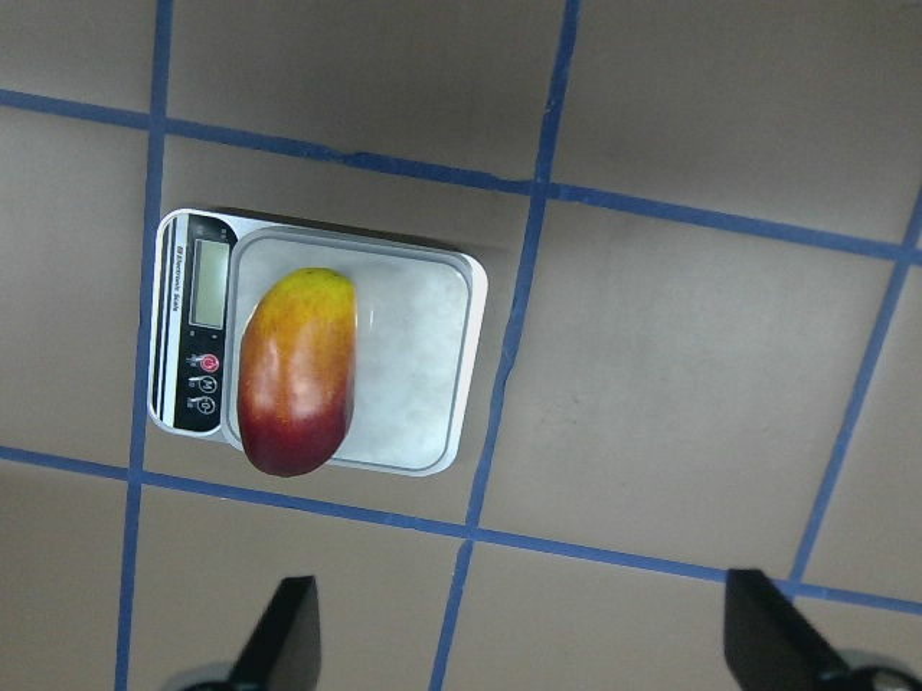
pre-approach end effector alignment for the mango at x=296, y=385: 4.2 inches to the left, 0.5 inches up
